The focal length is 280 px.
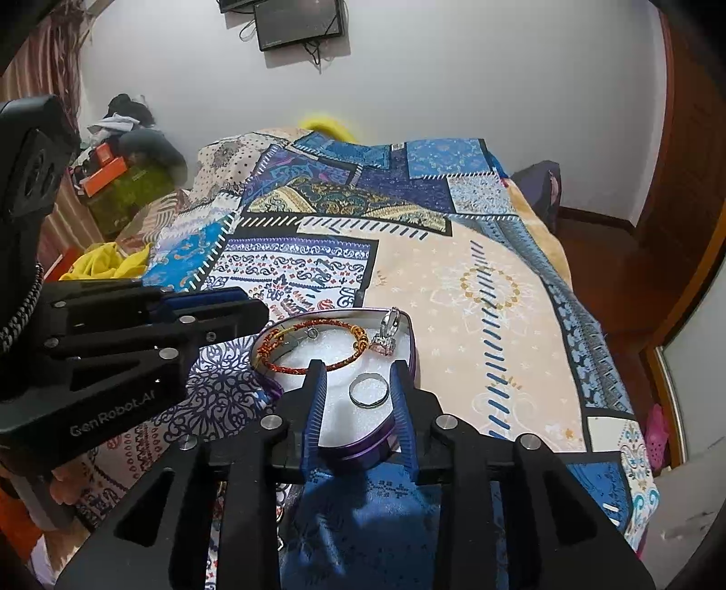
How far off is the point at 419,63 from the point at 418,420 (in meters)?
1.429

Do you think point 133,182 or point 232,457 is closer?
point 232,457

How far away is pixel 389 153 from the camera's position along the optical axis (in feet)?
2.239

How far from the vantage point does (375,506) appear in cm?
11.2

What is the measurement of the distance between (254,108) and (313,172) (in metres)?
1.054

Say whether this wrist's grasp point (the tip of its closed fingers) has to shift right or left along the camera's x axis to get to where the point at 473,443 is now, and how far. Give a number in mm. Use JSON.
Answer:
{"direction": "right", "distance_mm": 33}

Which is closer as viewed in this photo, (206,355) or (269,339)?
(269,339)

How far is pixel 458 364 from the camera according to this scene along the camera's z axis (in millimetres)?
173

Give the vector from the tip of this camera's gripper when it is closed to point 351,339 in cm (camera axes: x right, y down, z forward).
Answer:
(-0.2, -1.1, 5.0)

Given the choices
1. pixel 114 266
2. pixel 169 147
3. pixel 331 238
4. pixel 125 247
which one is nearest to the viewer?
pixel 331 238

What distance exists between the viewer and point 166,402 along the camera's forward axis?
0.225 ft

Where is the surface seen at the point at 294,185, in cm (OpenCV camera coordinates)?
(-7.7, -15.1, 34.4)

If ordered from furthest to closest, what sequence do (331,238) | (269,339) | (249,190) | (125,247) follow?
1. (125,247)
2. (249,190)
3. (331,238)
4. (269,339)

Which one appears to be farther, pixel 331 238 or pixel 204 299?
pixel 331 238

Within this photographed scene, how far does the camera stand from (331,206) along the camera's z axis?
307 mm

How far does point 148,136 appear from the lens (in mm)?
1097

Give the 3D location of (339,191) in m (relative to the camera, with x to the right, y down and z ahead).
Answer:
(-0.017, -0.134, 0.329)

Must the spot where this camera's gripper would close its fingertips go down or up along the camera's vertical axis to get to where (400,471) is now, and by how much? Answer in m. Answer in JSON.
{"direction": "down", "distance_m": 0.053}

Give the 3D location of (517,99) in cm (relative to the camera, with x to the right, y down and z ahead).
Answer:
(80.8, -98.4, 92.7)

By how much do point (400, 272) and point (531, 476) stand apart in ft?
0.694

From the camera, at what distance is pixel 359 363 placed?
0.541 feet

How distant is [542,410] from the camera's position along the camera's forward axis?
5.27 inches

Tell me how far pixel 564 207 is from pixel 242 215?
181.2cm

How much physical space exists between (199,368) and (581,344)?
0.310 m

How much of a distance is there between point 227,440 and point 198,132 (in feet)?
5.889

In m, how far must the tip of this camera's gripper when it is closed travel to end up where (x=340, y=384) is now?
0.031

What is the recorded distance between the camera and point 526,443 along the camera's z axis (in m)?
0.062
